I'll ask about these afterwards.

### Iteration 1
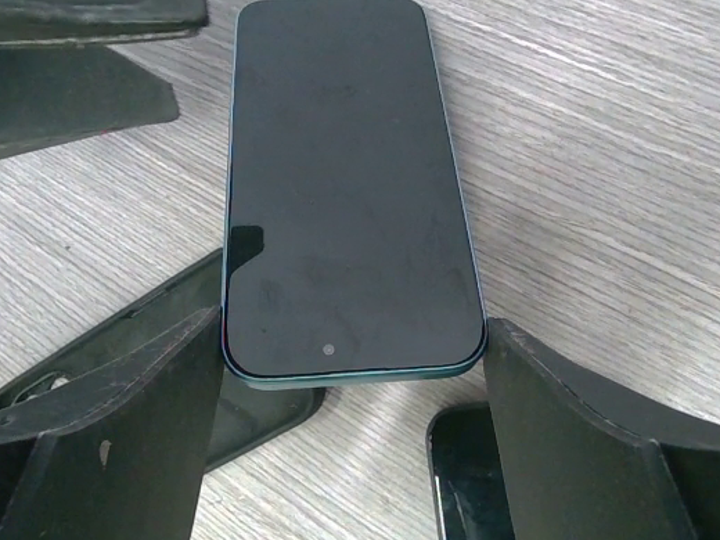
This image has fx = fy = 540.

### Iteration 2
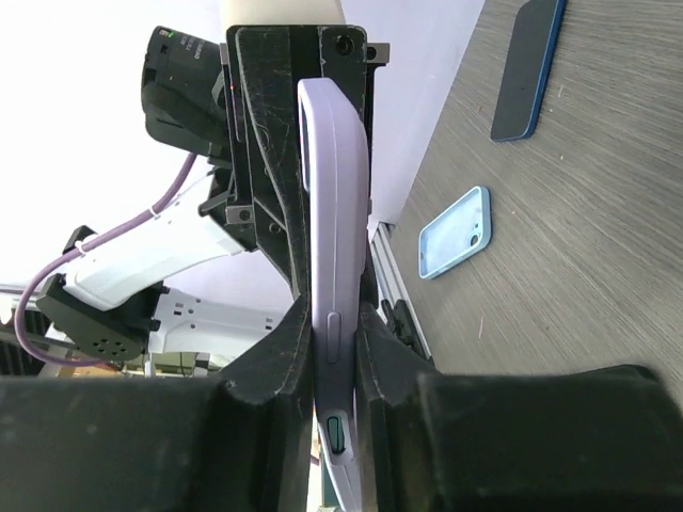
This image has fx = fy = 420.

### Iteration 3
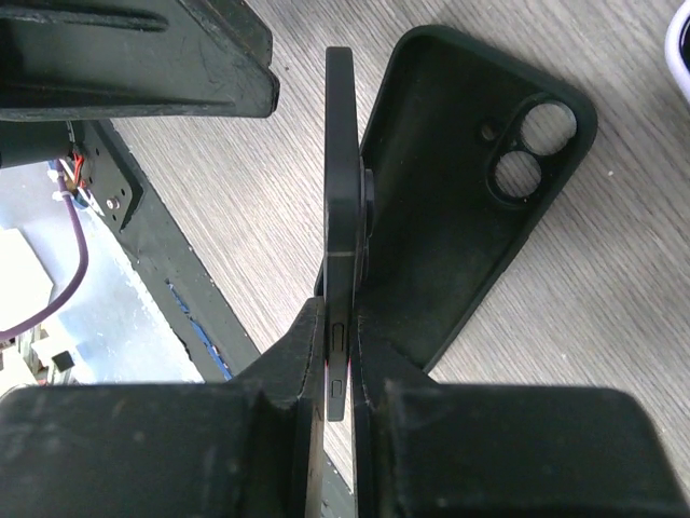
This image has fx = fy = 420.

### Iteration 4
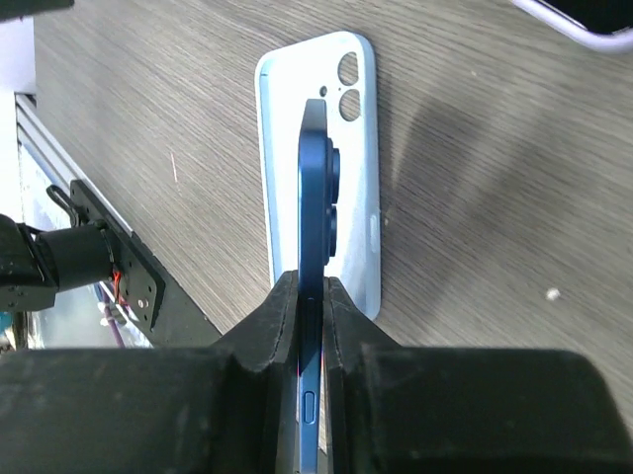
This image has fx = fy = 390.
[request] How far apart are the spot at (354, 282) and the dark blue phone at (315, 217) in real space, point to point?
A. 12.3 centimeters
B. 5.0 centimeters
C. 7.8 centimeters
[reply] A
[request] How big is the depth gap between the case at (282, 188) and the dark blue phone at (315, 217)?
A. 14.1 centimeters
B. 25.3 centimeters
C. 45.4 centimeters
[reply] A
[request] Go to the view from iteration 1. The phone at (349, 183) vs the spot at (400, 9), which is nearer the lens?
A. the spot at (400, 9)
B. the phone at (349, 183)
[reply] B
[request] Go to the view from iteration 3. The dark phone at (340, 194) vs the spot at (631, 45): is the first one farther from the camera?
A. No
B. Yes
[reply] A
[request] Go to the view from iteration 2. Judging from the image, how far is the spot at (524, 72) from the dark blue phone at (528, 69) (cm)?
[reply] 0.8 centimeters
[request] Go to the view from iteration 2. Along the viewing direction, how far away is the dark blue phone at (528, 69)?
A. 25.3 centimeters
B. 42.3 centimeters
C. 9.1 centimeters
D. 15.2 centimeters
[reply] B
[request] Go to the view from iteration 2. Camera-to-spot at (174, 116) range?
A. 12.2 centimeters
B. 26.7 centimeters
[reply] B
